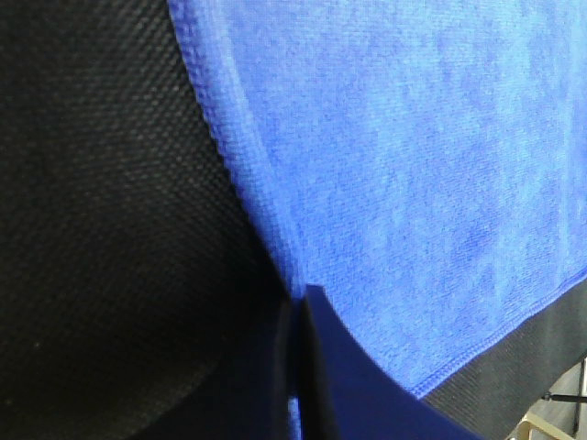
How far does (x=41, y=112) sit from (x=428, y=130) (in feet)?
0.39

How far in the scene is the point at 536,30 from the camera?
192 millimetres

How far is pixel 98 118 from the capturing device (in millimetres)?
87

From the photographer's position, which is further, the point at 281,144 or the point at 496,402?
the point at 496,402

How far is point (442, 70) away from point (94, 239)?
122mm

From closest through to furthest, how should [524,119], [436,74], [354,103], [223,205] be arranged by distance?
[223,205] < [354,103] < [436,74] < [524,119]

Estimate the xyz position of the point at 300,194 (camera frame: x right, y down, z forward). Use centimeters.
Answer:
(0.2, -0.1, 12.3)

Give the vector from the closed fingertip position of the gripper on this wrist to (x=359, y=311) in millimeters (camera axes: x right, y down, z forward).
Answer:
(22, 4, 24)

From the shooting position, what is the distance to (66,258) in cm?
8.7

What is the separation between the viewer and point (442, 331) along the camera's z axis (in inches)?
7.06

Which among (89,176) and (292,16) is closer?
(89,176)

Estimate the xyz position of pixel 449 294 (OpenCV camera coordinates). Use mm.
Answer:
(62, 37, 179)

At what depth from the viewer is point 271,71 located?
4.36 inches

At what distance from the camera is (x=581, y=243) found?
0.853ft

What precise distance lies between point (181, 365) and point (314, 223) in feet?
0.16

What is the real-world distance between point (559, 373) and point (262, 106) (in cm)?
27.6

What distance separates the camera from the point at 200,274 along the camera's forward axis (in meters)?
0.11

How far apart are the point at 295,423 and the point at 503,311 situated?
5.04 inches

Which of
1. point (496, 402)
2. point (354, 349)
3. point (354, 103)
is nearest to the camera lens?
point (354, 349)

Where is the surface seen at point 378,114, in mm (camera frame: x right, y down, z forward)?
(26, -26, 137)

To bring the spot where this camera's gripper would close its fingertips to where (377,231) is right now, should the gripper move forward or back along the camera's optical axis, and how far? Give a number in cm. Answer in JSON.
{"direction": "forward", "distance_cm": 2.5}

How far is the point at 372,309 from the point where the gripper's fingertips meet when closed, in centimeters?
3.9

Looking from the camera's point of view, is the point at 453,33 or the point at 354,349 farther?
the point at 453,33

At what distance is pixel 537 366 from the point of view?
25.6 cm

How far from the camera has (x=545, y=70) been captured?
20.2cm

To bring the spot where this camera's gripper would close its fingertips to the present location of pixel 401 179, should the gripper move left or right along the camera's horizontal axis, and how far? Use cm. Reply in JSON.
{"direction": "right", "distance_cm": 3.6}
